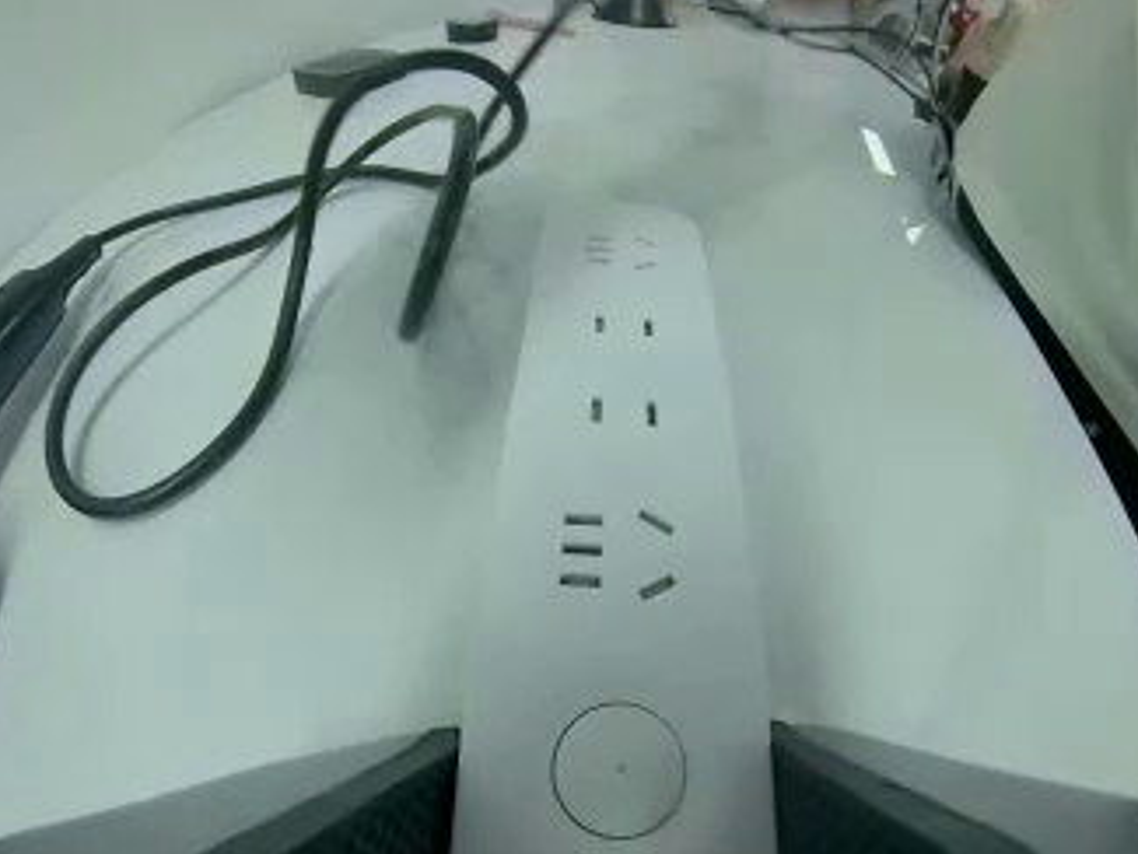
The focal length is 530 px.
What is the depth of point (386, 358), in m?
0.16
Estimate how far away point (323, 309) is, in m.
0.17
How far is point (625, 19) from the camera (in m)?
0.45
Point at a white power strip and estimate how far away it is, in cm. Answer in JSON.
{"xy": [614, 785], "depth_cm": 9.1}
